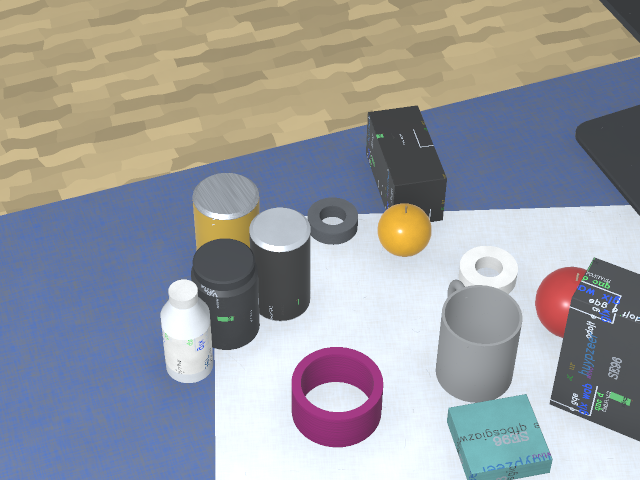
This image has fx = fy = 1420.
depth of the jar at (228,291): 4.9 feet
distance from camera to the can at (282,262): 5.0 feet
the point at (210,154) camera range: 9.5 feet
